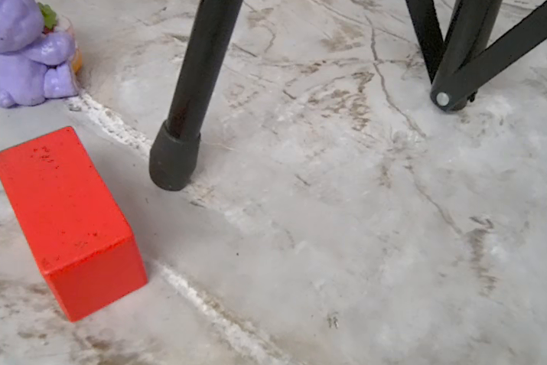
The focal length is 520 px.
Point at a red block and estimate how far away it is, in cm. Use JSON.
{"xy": [72, 219], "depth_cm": 16.4}
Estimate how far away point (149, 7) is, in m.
0.289
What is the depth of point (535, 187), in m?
0.228
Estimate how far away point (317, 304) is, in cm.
18.5
